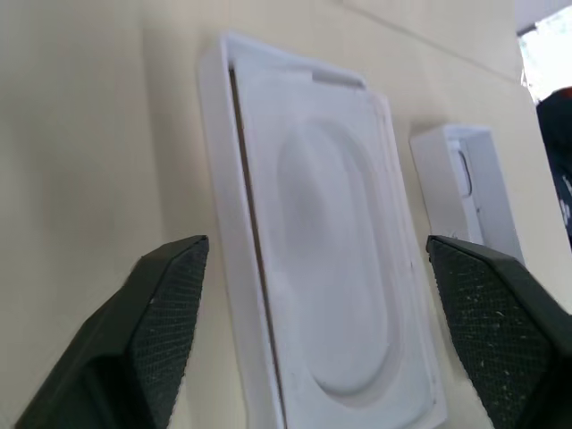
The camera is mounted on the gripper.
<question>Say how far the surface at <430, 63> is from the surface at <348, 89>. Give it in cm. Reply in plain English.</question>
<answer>A straight line from the surface at <430, 63> to the surface at <348, 89> would be 14.8 cm long.</answer>
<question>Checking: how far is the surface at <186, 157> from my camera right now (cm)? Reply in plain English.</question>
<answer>The distance from the camera to the surface at <186, 157> is 13.2 cm.</answer>
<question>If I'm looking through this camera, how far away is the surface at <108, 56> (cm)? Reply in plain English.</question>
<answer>The surface at <108, 56> is at a depth of 12.1 cm.</answer>
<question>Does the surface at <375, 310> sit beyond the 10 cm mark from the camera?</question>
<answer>Yes</answer>
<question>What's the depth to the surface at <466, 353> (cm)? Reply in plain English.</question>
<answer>The surface at <466, 353> is at a depth of 8.1 cm.</answer>
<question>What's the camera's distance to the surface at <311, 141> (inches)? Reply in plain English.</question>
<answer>Seen from the camera, the surface at <311, 141> lies at a depth of 6.8 in.</answer>
